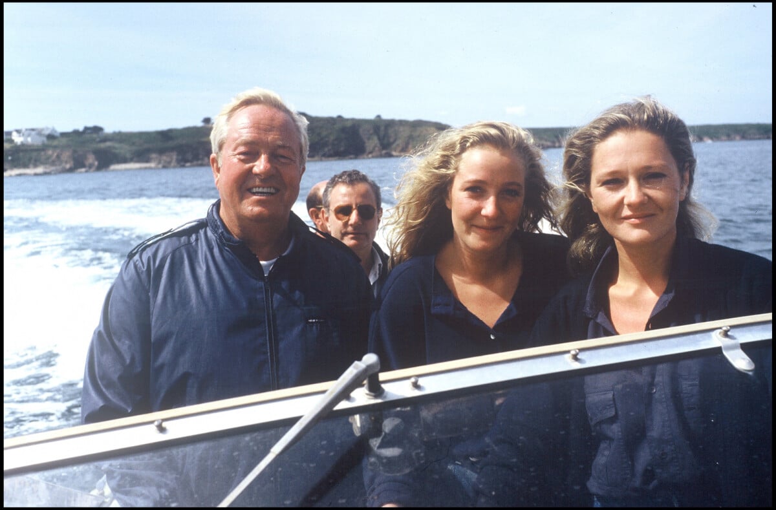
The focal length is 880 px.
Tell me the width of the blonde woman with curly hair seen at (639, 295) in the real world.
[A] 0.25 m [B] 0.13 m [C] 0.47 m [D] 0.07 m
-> [C] 0.47 m
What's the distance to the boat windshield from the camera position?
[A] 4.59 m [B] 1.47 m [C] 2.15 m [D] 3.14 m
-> [B] 1.47 m
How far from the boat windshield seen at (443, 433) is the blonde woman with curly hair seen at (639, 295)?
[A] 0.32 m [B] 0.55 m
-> [B] 0.55 m
